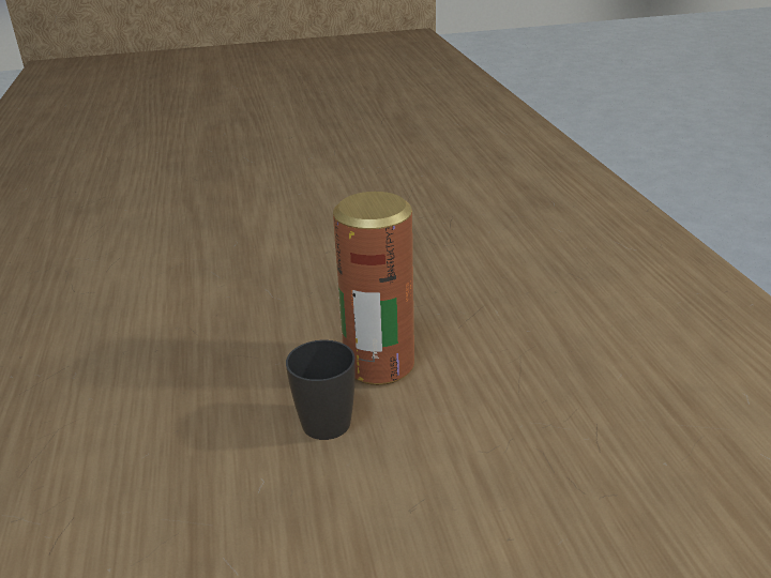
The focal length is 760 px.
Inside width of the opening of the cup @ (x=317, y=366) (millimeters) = 42
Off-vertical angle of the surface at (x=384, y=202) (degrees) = 90
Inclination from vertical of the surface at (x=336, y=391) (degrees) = 4
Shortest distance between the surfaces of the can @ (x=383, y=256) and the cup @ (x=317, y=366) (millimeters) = 24
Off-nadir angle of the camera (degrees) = 59
